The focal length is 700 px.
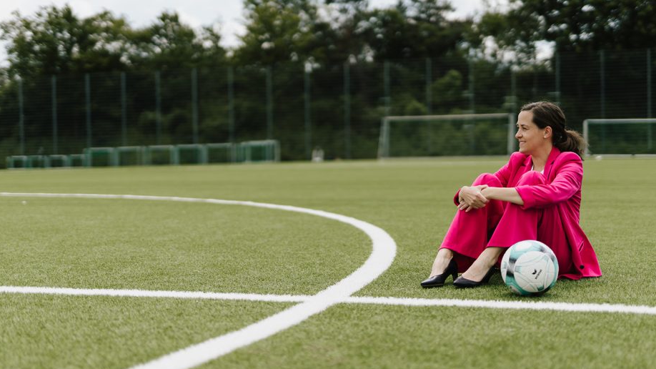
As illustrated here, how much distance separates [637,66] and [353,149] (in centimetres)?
1248

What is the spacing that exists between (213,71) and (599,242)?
31.4 m

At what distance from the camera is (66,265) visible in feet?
13.8

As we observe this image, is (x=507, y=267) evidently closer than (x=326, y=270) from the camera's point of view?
Yes

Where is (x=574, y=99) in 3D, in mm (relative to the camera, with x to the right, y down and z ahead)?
(10248, -3545, 29234)

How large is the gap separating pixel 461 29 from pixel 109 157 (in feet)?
74.7

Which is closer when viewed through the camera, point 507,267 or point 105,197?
point 507,267

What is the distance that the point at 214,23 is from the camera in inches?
1827

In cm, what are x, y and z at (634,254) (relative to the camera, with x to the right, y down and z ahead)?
(192, 44, 442)

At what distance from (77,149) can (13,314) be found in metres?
32.7

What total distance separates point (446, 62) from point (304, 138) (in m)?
7.39

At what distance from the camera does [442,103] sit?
31.3 meters

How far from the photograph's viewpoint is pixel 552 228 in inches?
138

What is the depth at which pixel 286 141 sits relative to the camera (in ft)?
109

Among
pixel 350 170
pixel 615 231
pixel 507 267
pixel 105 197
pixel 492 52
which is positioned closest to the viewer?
pixel 507 267

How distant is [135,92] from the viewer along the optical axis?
35.0 meters

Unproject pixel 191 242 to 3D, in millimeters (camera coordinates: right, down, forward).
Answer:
(-1019, 436, 5274)

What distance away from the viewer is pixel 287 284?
3542mm

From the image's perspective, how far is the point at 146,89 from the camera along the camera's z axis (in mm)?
35070

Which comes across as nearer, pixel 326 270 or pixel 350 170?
pixel 326 270

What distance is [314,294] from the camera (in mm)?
3244

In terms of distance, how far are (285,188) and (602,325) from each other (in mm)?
9618

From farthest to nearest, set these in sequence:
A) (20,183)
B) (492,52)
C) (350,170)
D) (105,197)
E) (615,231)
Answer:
(492,52), (350,170), (20,183), (105,197), (615,231)
